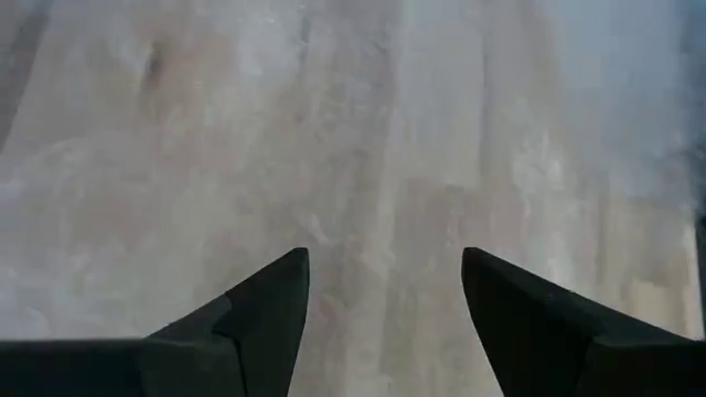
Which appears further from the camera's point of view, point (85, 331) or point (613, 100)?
point (613, 100)

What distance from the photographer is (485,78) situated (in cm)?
21.0

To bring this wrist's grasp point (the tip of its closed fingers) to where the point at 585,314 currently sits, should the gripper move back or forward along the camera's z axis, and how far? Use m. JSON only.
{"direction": "back", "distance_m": 0.046}

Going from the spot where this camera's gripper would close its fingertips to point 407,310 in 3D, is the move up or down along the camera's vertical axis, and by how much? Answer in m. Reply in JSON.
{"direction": "down", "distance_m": 0.033}

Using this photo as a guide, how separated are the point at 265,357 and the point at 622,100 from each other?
269 mm

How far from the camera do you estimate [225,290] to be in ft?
0.525

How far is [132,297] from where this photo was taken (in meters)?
0.151

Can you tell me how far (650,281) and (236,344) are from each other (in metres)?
0.247

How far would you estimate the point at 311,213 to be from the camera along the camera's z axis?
6.85 inches

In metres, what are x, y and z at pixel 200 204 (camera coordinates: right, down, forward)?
(-0.072, 0.000, 0.164)

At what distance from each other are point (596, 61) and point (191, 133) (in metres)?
0.251

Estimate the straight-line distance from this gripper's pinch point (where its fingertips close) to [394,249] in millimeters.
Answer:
71

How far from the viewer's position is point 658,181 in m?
0.224

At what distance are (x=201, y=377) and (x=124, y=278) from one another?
134mm

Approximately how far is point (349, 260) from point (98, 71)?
0.147 m

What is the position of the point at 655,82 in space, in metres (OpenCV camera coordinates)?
(0.203, -0.082, 0.239)

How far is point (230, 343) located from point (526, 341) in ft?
0.186

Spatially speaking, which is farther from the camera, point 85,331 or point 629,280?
point 629,280

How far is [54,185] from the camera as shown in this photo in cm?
15.3

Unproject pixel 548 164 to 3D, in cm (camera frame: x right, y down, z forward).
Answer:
(11.3, -2.3, 20.8)

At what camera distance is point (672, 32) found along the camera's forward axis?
25.1cm

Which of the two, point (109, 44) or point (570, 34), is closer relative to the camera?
point (109, 44)

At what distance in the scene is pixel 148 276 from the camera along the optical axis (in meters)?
0.154

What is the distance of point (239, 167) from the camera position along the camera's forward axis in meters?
0.171

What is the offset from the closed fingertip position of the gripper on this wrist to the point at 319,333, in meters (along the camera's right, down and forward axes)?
(-0.027, 0.041, 0.055)
